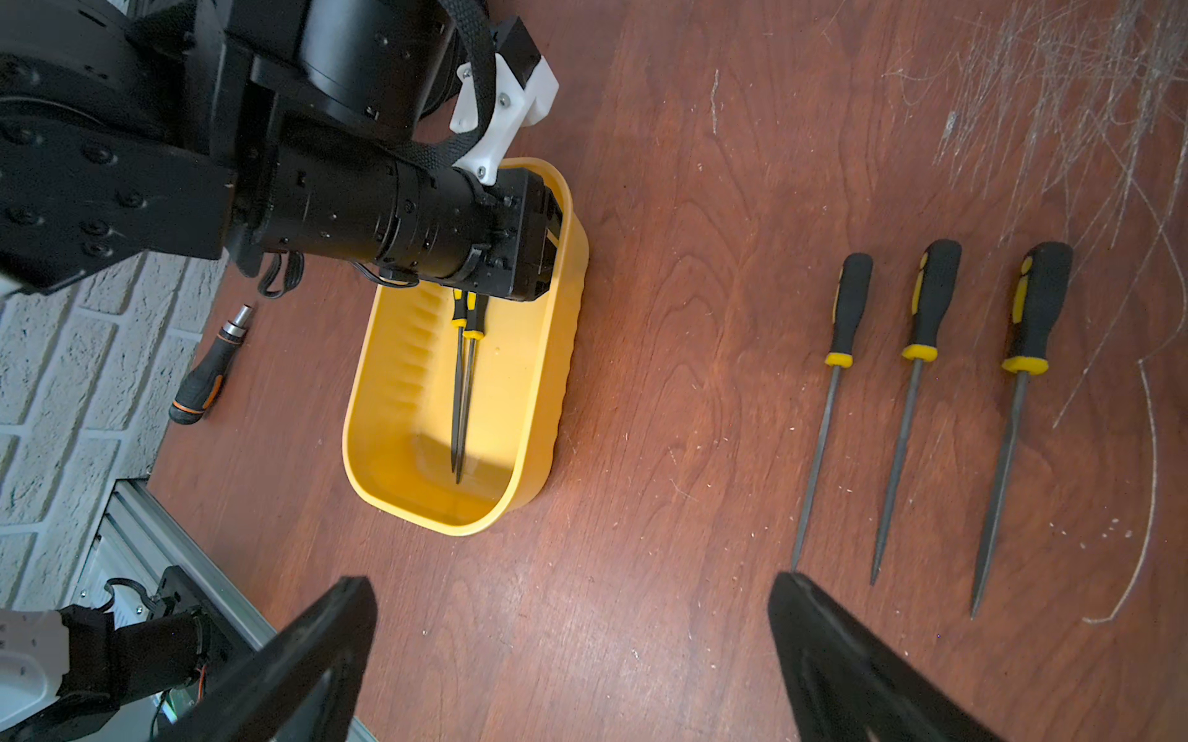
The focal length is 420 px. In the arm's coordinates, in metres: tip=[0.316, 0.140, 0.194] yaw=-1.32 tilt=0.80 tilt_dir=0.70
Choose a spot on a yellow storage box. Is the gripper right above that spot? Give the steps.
Yellow storage box: pixel (402, 395)
Going straight down, the gripper lands at: (697, 522)
Error right in the picture ≈ -0.236 m
Error up in the picture ≈ 0.086 m
Picture right, in the arm's axes = (cos(yaw), sin(yaw)) = (cos(-1.32), sin(-1.32)) = (0.248, -0.969)
Picture up, in the arm's axes = (-sin(yaw), cos(yaw)) = (0.969, 0.248)
Move = error right · picture right + error up · picture up = -0.236 · (0.248, -0.969) + 0.086 · (0.969, 0.248) = (0.025, 0.250) m
Goal = tip + move = (0.316, 0.140) + (0.025, 0.250) = (0.341, 0.390) m
Distance to move = √(0.025² + 0.250²) = 0.251 m
Lined up (within 0.02 m)? 0.251 ≥ 0.02, so no
